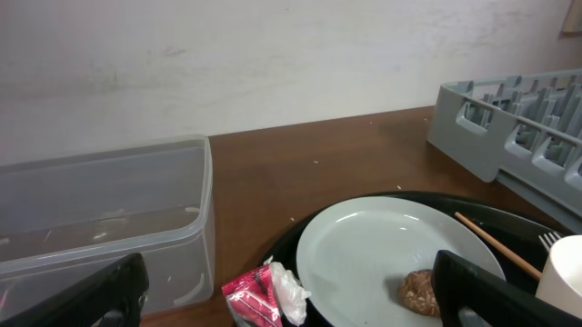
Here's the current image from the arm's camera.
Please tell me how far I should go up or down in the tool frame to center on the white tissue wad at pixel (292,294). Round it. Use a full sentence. The gripper's vertical error to the white tissue wad at pixel (292,294), expressed in its own frame, is 0.13 m down.
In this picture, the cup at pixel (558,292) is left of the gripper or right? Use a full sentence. To line up with the cup at pixel (558,292), the gripper must shift right.
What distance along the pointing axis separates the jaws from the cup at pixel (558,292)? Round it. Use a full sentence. Looking down the gripper's axis, the fingertips are behind the cup at pixel (558,292) by 0.06 m.
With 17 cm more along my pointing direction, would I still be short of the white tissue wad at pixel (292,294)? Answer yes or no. no
